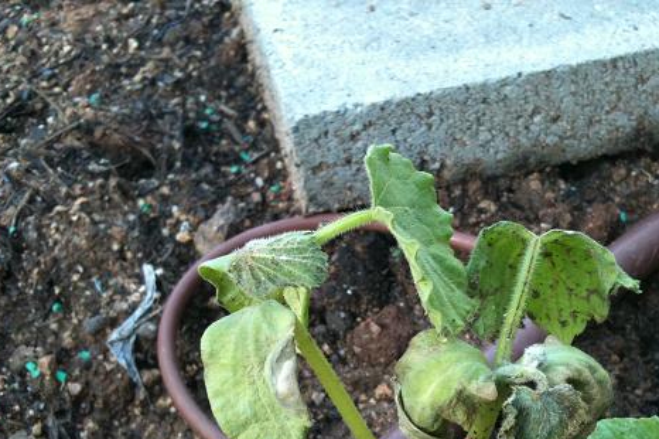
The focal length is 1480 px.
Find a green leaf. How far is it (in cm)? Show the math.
Position in the image: (420, 237)
Edge pixels: (382, 145), (460, 330)
Span in the image = sqrt((460 - 382)^2 + (330 - 145)^2) = 201 px
True span ≈ 5.2 cm
Distance from the camera = focal length * true span / span in the image = 1480 * 5.2 / 201 = 38.3 cm
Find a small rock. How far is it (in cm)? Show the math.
Position in the image: (215, 228)
Edge pixels: (197, 251), (234, 201)
Span in the image = sqrt((234 - 197)^2 + (251 - 201)^2) = 62 px
True span ≈ 2.5 cm
Distance from the camera = focal length * true span / span in the image = 1480 * 2.5 / 62 = 59.7 cm
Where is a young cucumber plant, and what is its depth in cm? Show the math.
Position in the image: (433, 354)
Edge pixels: (204, 337), (607, 375)
Span in the image = sqrt((607 - 204)^2 + (375 - 337)^2) = 405 px
True span ≈ 10.3 cm
Distance from the camera = focal length * true span / span in the image = 1480 * 10.3 / 405 = 37.6 cm
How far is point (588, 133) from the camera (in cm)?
62.2
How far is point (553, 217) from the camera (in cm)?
60.2
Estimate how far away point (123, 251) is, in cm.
61.5
